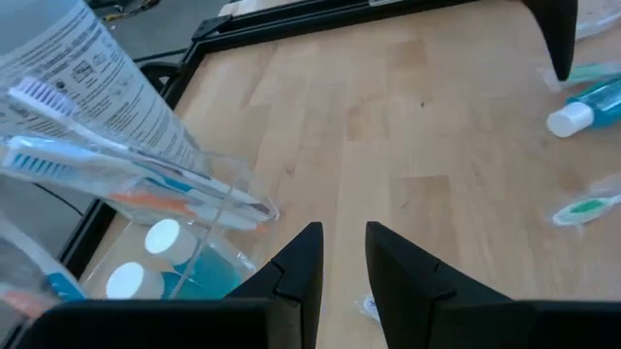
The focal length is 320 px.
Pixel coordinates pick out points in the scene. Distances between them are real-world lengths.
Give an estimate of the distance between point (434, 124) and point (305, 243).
About 256 mm.
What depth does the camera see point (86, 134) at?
About 205 mm.
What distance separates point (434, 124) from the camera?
About 302 mm.
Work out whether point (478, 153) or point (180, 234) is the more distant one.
Point (478, 153).
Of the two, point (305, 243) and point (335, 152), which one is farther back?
Point (335, 152).
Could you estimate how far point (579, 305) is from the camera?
About 35 mm.
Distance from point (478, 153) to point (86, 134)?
About 299 mm.
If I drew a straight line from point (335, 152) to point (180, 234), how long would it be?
About 175 mm.
